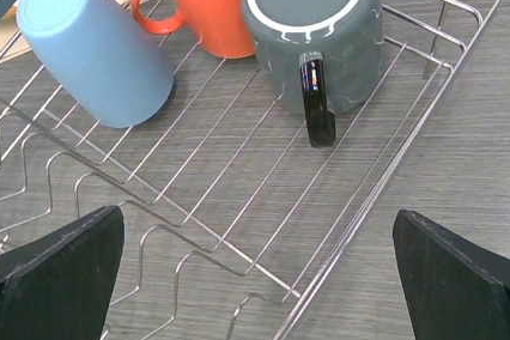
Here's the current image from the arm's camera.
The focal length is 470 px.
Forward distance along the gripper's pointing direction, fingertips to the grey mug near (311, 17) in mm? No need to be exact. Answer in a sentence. The axial distance from the jaws to the grey mug near (311, 17) is 153 mm.
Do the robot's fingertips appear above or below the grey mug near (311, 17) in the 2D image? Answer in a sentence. The robot's fingertips appear below the grey mug near (311, 17) in the 2D image.
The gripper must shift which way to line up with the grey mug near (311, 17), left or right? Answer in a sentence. To reach the grey mug near (311, 17), the hand has to go right.
